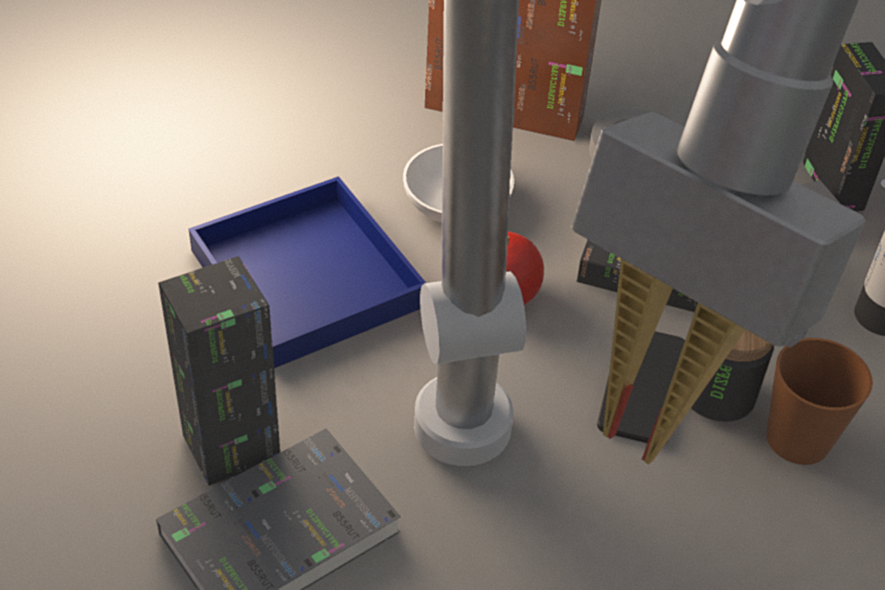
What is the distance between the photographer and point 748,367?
1201mm

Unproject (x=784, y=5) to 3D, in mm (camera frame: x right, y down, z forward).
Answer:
(160, -135, 598)

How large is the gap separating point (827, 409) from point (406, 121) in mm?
659

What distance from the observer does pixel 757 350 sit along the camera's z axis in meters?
1.19

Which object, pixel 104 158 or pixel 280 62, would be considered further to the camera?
pixel 280 62

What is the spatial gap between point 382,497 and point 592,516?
7.70 inches

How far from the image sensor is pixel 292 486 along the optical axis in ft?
3.80

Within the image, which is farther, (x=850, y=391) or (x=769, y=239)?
(x=850, y=391)

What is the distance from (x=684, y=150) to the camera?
2.151 ft

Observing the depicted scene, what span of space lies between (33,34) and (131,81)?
171 millimetres

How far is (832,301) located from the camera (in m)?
1.39

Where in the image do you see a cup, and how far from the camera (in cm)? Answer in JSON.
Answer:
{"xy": [820, 384], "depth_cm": 124.0}

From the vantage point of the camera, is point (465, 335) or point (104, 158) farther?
point (104, 158)

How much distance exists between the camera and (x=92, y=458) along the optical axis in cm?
120.0

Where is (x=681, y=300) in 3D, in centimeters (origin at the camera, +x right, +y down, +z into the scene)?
(25.5, 0.6, 136.3)

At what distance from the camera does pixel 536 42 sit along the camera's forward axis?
1.48 m

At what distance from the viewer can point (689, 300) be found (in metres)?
1.36

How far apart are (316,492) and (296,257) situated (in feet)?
1.08

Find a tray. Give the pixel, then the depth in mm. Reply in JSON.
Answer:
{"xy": [314, 265], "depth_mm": 1388}
